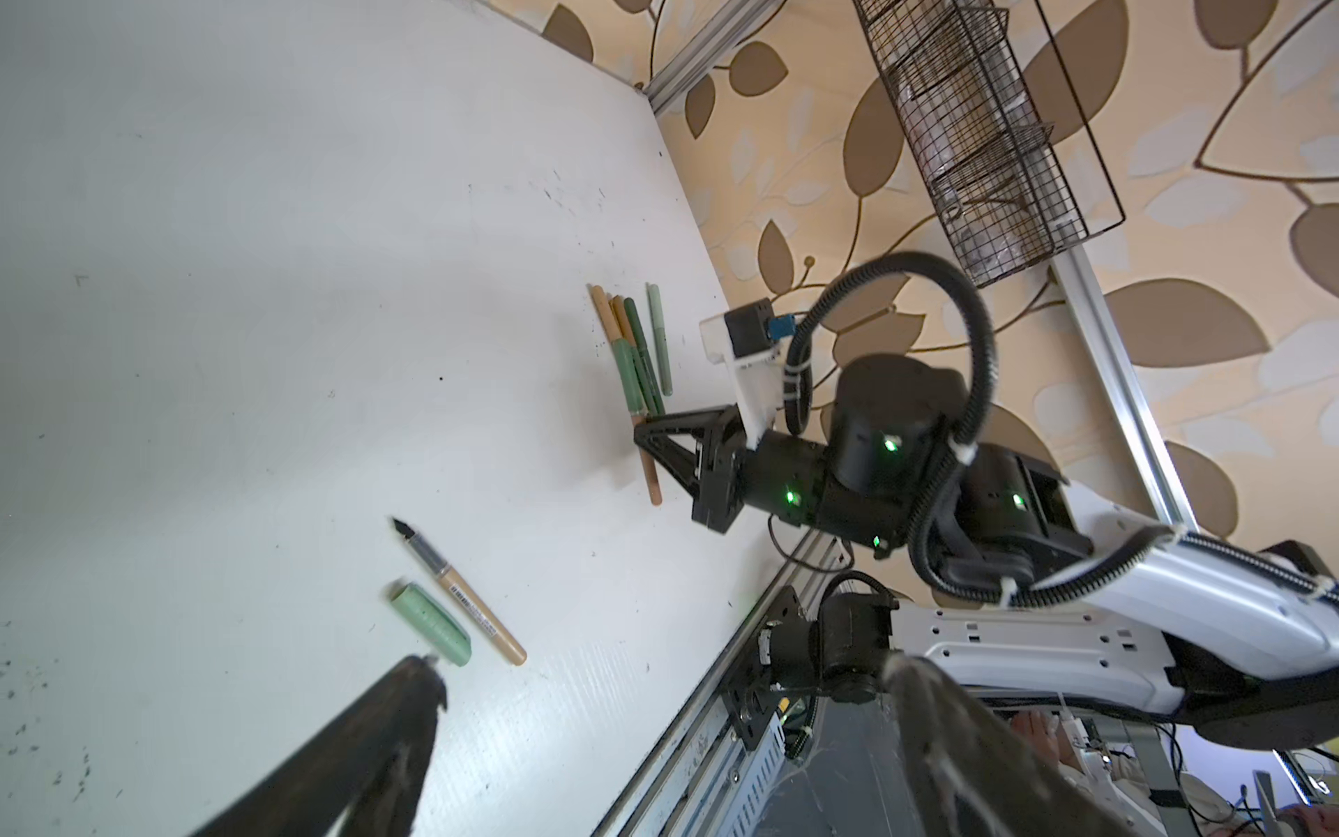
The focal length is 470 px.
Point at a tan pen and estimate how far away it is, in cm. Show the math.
Position in the image: (434, 562)
Edges: (394, 518), (524, 661)
Size in pixels = √((524 − 394)² + (661 − 518)²) = 193 px
Physical size ≈ 12.5 cm
Depth = focal length × physical size ÷ size in pixels = 470 × 12.5 ÷ 193 = 30.4 cm
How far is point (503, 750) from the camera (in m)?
0.297
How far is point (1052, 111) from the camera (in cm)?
54.3
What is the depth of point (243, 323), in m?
0.262
